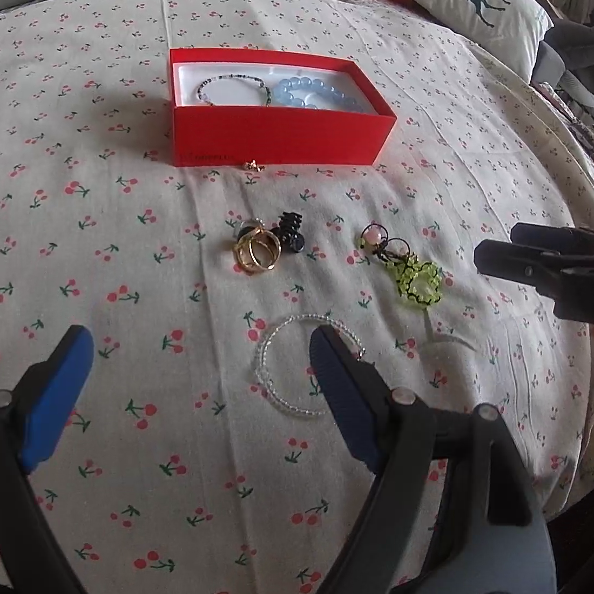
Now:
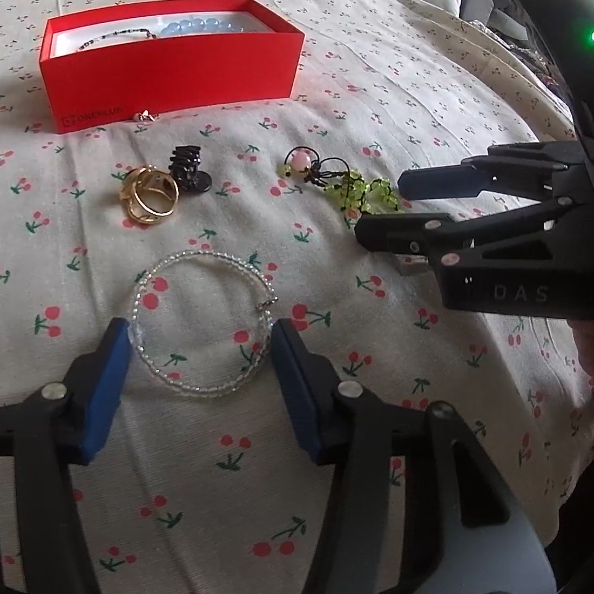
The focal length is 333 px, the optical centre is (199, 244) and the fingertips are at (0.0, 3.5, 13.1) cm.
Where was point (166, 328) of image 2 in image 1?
[262, 356]
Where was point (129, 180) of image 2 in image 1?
[246, 236]
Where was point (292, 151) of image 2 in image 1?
[368, 226]
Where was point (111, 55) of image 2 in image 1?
[236, 114]
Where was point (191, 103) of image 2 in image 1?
[292, 160]
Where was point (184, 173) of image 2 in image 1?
[288, 237]
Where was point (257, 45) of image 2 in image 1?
[358, 124]
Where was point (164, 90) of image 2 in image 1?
[273, 148]
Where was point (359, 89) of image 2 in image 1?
[430, 165]
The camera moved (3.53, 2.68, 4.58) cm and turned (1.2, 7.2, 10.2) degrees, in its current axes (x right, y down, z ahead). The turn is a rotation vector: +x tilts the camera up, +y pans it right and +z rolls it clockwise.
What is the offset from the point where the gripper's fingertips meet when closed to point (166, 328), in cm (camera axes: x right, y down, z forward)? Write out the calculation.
Match in image 1: (262, 356)
Lens distortion: too large to triangulate
Depth: about 12.2 cm
Right of the camera = (x - centre x) * depth / focal length = (166 - 199) * 12.2 / 333 = -1.2 cm
Down from the camera = (y - centre y) * depth / focal length = (328 - 244) * 12.2 / 333 = 3.1 cm
Offset = (right, down, depth) - fingertips = (-1.2, 3.1, 12.2) - (0.0, 3.5, 13.1) = (-1.2, -0.4, -0.9) cm
Between the fingers? yes
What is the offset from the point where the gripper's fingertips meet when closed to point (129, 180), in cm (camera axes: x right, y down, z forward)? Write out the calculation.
Match in image 1: (246, 236)
Lens distortion: small
Corrected for the turn = (246, 236) rotated by (-1.2, -7.2, -10.2) degrees = (203, 239)
Parallax in x = 203 - 129 = 74 px
Pixels from centre = 203 - 199 = 4 px
Depth = (focal length * move right - pixels from centre * move ahead) / parallax = (333 * 3.53 - 4 * 4.58) / 74 = (1175.49 - 18.32) / 74 = 1157.17 / 74 = 15.6 cm
Right of the camera = (x - centre x) * depth / focal length = (129 - 199) * 15.6 / 333 = -3.3 cm
Down from the camera = (y - centre y) * depth / focal length = (180 - 244) * 15.6 / 333 = -3.0 cm
Offset = (right, down, depth) - fingertips = (-3.3, -3.0, 15.6) - (0.0, 3.5, 13.1) = (-3.3, -6.5, 2.5) cm
Between the fingers? no
